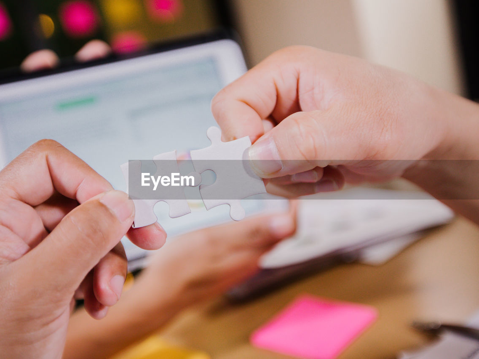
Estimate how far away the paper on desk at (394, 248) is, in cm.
53.1
